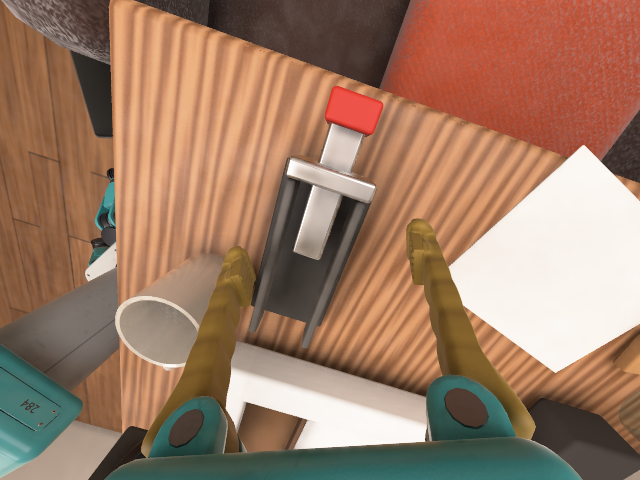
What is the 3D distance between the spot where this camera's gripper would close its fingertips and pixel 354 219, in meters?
0.033

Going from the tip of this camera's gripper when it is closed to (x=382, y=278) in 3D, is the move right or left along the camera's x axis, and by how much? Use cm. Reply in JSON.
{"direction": "right", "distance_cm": 6.8}

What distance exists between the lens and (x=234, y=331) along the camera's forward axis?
12.2 centimetres

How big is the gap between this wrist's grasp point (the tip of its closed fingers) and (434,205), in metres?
0.132

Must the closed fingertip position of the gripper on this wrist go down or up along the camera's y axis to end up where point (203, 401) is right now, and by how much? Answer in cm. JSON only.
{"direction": "down", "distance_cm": 4.2}

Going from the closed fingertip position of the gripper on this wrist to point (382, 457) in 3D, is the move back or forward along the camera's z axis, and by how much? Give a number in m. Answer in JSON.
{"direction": "back", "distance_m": 0.132}

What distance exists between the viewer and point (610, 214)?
220mm

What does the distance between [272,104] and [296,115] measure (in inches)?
0.94

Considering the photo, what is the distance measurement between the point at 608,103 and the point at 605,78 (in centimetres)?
4.2

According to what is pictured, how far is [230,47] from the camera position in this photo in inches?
7.72

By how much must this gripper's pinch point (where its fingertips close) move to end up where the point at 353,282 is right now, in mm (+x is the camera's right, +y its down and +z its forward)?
(35, 42, 95)

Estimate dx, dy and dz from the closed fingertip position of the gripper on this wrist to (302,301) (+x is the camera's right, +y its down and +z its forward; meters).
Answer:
(-0.026, 0.064, 0.091)

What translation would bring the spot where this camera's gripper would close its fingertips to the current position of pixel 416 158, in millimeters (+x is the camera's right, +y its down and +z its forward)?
(87, -86, 40)

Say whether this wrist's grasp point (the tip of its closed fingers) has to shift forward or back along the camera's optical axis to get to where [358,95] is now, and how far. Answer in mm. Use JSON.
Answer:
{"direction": "back", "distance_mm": 38}

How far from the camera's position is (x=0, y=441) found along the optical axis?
0.936ft

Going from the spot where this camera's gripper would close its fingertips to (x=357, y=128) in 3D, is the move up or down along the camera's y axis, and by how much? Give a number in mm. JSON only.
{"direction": "up", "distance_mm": 80}

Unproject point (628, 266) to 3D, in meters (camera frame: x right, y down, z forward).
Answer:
(0.322, 0.028, 0.238)

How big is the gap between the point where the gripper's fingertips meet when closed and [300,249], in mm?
25

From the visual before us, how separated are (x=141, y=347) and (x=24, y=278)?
1.824m

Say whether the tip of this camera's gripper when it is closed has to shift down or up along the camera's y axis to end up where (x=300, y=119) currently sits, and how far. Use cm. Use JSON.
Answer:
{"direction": "up", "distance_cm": 12.1}
